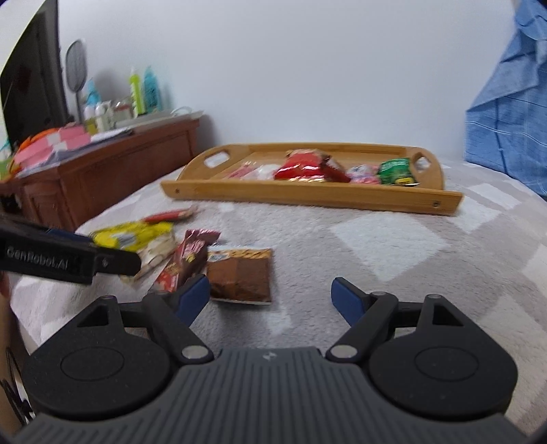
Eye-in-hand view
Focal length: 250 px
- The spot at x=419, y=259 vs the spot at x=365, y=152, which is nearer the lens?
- The spot at x=419, y=259
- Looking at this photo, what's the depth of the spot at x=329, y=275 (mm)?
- Approx. 184 mm
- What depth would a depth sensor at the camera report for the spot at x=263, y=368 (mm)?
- Approx. 52 mm
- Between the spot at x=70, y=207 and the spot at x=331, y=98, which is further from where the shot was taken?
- The spot at x=331, y=98
